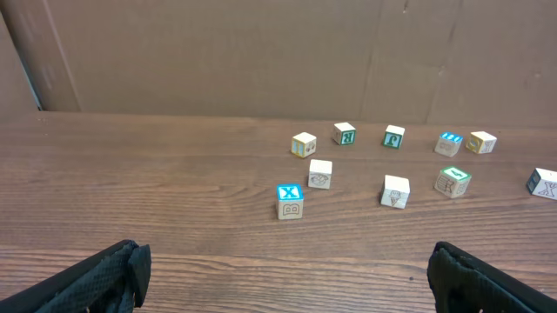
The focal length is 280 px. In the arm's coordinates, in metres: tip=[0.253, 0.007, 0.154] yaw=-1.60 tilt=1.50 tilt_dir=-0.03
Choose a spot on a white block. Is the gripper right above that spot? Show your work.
White block: at (319, 166)
Where the gripper would land: below the image
Gap right in the image ≈ 0.061 m
Gap up in the image ≈ 0.274 m
Image right, in the arm's axes = (cos(yaw), sin(yaw)) = (cos(-1.60), sin(-1.60)) = (-0.029, -1.000)
Image up, in the arm's axes = (-sin(yaw), cos(yaw)) = (1.000, -0.029)
Move = gap right · image right + gap up · image up = 0.061 · (-0.029, -1.000) + 0.274 · (1.000, -0.029) = (0.272, -0.069) m
Target = tip + move = (0.253, 0.007) + (0.272, -0.069) = (0.525, -0.062) m
Length of the move = √(0.272² + (-0.069)²) = 0.281 m
Lined up (within 0.02 m)? 0.281 ≥ 0.02, so no
